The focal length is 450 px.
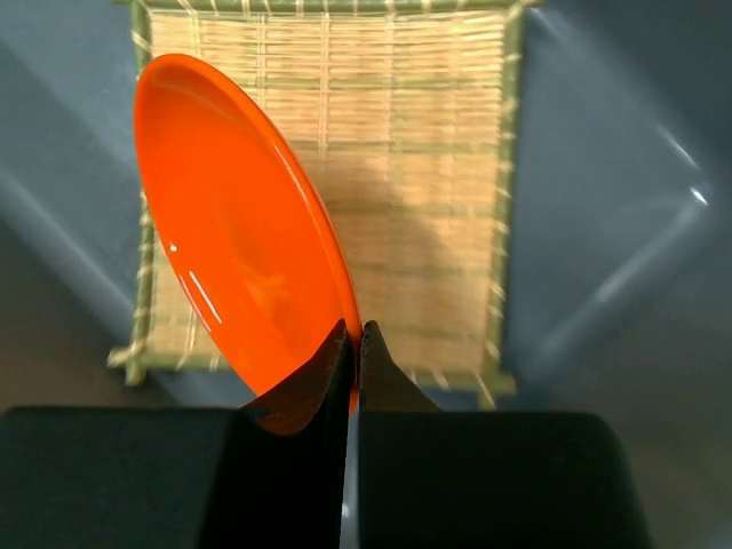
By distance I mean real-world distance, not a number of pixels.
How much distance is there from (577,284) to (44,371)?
0.285 metres

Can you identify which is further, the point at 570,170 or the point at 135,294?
the point at 135,294

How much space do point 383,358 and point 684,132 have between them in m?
0.228

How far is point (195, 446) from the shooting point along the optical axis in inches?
1.27

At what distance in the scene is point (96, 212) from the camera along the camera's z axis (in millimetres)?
274

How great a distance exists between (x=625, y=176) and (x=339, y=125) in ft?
0.530

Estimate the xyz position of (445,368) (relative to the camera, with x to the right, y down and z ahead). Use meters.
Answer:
(0.039, 0.054, 0.250)

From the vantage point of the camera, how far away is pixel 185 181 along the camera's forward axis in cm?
19.8

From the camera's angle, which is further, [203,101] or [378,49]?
[378,49]

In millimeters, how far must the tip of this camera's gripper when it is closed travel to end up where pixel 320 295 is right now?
29

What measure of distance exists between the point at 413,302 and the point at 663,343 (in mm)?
124

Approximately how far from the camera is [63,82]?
0.269 m

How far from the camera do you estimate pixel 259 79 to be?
0.253 m

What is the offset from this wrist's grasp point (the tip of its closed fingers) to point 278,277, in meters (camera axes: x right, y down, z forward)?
(-0.036, -0.016, 0.042)

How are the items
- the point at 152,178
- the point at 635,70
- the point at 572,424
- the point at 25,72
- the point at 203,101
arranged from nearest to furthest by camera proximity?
the point at 572,424 → the point at 203,101 → the point at 152,178 → the point at 635,70 → the point at 25,72

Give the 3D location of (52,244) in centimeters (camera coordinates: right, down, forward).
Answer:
(-20.0, -1.7, 27.4)

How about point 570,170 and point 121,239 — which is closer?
point 570,170

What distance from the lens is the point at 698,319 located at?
20.6 cm

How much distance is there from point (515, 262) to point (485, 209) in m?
0.035

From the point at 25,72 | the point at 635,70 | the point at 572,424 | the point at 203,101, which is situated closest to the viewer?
the point at 572,424

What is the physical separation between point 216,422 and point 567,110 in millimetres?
262

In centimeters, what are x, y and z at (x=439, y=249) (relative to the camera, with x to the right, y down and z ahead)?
(3.6, -1.2, 25.2)

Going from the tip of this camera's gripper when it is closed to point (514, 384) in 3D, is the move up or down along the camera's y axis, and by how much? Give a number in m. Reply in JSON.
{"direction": "down", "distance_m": 0.041}

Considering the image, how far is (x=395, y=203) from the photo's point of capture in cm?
25.2

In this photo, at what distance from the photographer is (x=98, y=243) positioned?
27.5cm

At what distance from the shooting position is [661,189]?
246 mm

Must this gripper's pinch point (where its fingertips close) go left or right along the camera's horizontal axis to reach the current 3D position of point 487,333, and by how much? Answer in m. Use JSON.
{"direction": "right", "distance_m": 0.067}
